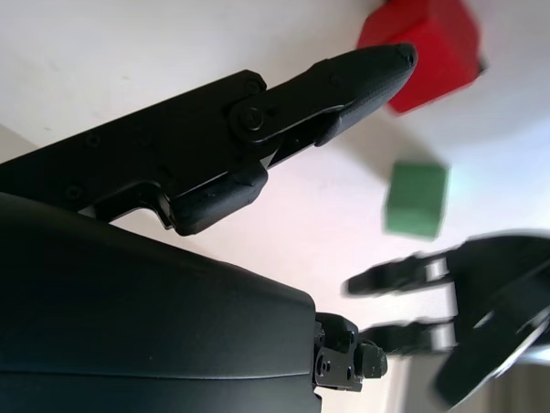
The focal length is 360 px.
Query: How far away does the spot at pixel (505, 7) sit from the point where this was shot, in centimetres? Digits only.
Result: 18.6
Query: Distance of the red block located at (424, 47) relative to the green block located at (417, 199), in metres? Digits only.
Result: 0.146
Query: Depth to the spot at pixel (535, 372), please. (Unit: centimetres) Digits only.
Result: 138.8
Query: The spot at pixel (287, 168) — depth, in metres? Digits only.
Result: 0.381
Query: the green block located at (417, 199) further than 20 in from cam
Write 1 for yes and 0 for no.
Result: 0
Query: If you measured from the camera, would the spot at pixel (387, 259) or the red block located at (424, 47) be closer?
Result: red block located at (424, 47)
